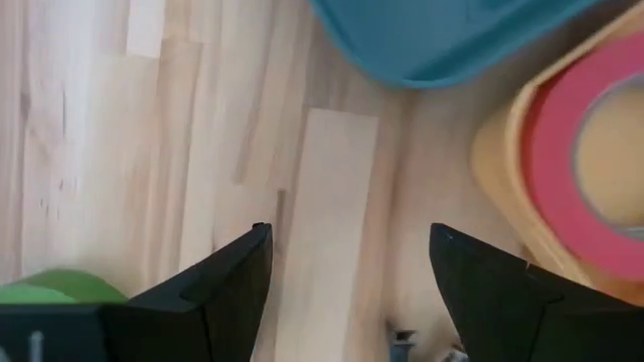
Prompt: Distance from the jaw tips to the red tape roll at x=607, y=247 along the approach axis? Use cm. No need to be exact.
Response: ~4 cm

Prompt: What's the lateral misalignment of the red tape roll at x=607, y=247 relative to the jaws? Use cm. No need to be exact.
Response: right by 12 cm

